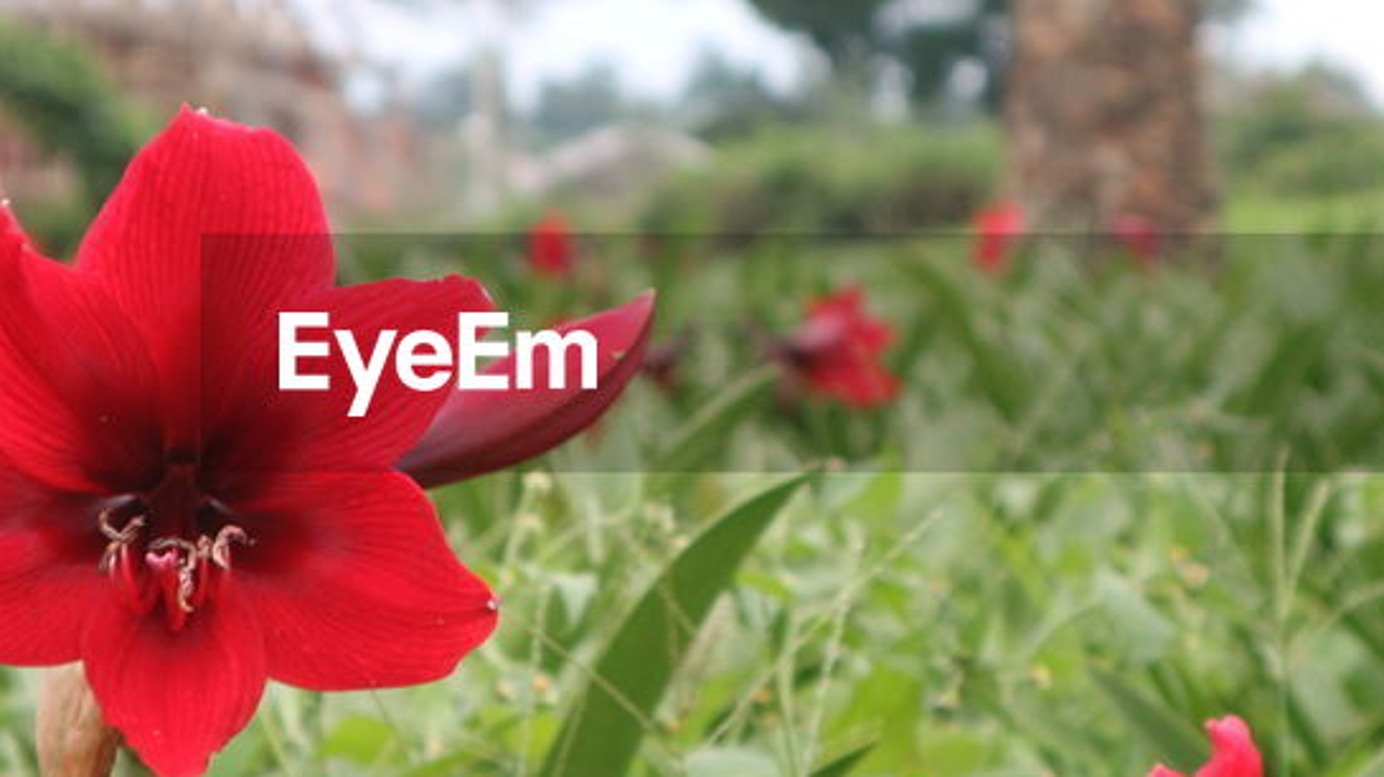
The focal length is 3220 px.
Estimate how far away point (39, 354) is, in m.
0.710
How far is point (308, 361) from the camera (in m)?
0.717
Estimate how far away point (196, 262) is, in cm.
71.5
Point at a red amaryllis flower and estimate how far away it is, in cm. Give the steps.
Pixel: (179, 458)
Opposite edges: (140, 151), (199, 775)
Apparent size = √((199 − 140)² + (775 − 151)²) = 627 px
True size ≈ 13.9 cm
Distance from the camera = focal length × true size ÷ apparent size = 3220 × 13.9 ÷ 627 = 71.4 cm
